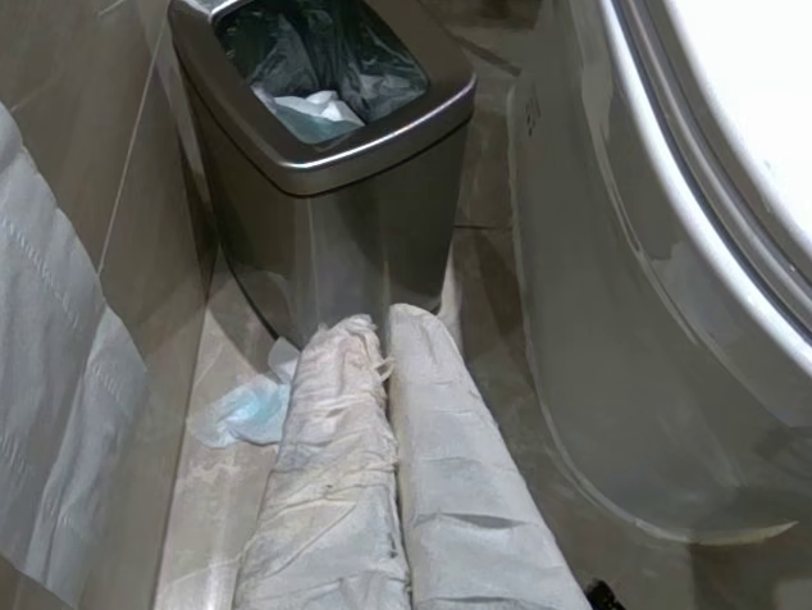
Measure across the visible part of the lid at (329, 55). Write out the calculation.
Actual size ≈ 18.3 cm
Endpoints: (215, 119), (420, 5)
Size in pixels = √((420 − 215)² + (119 − 5)²) = 235 px
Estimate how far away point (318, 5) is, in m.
0.708
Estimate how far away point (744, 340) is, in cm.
36.5
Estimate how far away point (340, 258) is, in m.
0.679
